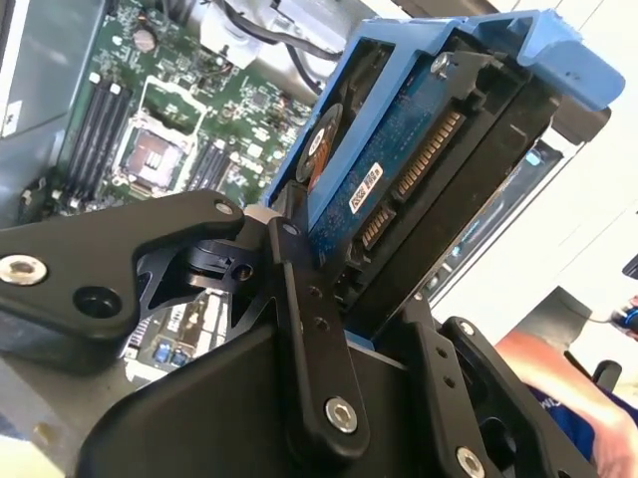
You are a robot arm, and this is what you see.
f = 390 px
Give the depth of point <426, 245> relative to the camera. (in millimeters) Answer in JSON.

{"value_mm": 97}

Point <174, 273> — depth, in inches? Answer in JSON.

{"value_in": 3.8}

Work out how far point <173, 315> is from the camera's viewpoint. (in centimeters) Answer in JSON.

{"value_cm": 48.6}

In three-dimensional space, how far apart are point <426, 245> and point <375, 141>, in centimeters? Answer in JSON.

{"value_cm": 3.7}

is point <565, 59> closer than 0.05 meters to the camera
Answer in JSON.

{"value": false}

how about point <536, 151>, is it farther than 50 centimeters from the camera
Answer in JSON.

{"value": false}

